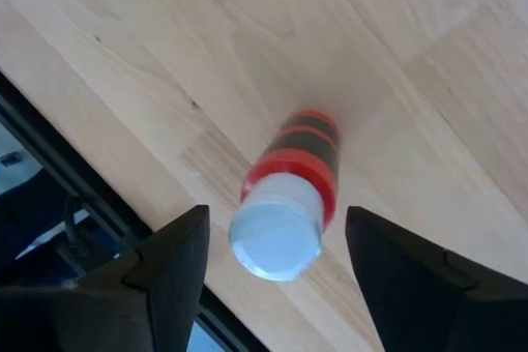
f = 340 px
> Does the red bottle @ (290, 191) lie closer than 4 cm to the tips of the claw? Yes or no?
Yes.
